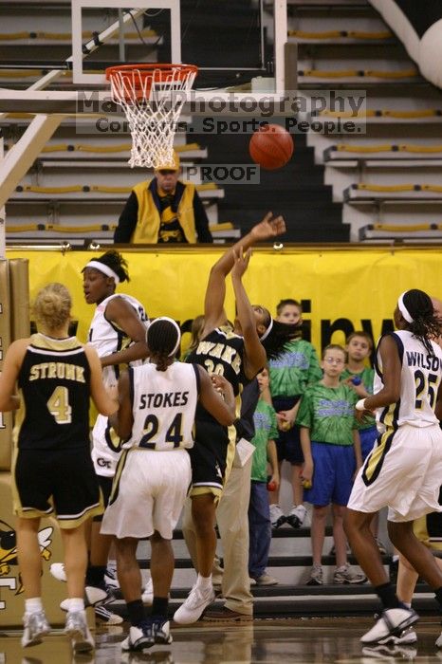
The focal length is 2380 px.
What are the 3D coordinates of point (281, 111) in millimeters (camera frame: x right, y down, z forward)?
(379, -1389, 14994)

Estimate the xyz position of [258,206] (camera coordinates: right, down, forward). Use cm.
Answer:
(40, -134, 2539)

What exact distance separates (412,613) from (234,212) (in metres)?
12.7

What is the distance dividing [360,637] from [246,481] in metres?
2.24

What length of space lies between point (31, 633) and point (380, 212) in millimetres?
14924

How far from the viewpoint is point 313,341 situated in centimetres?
1896

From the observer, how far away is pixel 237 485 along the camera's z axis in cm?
1555

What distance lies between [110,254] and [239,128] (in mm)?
10263

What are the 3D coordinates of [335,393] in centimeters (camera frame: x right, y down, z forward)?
(84, 45, 1754)

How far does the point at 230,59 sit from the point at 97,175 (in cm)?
980

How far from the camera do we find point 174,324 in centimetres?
1242

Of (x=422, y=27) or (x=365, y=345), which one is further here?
(x=422, y=27)

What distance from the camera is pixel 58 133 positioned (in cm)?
2582

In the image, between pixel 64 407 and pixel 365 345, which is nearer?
pixel 64 407

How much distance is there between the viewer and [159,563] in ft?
41.0

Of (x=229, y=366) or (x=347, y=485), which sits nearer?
(x=229, y=366)

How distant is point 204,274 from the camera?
1866 centimetres

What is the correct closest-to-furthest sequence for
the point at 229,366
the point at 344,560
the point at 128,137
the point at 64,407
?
the point at 64,407
the point at 229,366
the point at 344,560
the point at 128,137

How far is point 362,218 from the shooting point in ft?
85.1

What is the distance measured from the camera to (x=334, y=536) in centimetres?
1706

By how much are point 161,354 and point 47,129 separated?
2.86 metres

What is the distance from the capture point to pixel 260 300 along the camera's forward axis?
18913 millimetres

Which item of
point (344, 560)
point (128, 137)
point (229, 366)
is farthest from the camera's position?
point (128, 137)
